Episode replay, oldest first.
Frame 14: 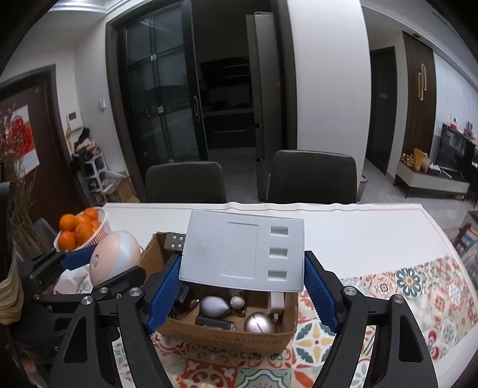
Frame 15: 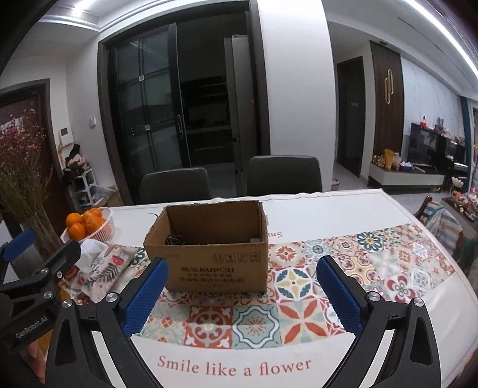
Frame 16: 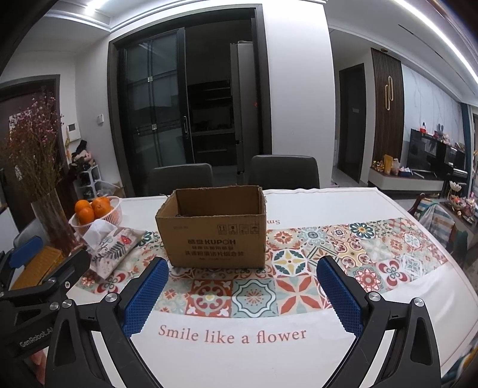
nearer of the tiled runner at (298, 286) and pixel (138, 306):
Pixel (138, 306)
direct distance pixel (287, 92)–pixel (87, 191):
88 inches
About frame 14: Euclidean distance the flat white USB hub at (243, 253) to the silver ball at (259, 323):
9 inches
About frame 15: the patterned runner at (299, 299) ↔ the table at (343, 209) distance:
17 inches
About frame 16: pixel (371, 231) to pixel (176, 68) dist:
74 inches
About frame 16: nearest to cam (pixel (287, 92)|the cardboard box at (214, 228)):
The cardboard box at (214, 228)
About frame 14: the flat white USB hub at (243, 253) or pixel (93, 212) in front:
The flat white USB hub at (243, 253)
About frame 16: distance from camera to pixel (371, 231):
19 inches
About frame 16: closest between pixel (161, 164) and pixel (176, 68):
Pixel (176, 68)
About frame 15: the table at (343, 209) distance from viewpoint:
24 inches
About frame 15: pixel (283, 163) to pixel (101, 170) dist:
72 inches
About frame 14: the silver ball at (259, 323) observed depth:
10 inches
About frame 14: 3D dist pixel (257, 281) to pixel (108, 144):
78 inches
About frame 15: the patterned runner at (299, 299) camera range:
14 inches
